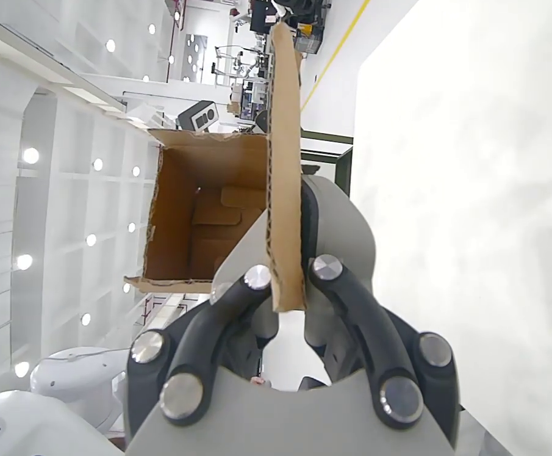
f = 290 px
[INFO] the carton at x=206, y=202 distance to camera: 0.7 feet
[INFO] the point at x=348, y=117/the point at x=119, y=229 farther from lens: the point at x=119, y=229
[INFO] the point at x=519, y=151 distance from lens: 0.8 feet
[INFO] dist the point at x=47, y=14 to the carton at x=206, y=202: 17.2 feet
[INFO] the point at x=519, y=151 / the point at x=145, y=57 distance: 22.8 feet
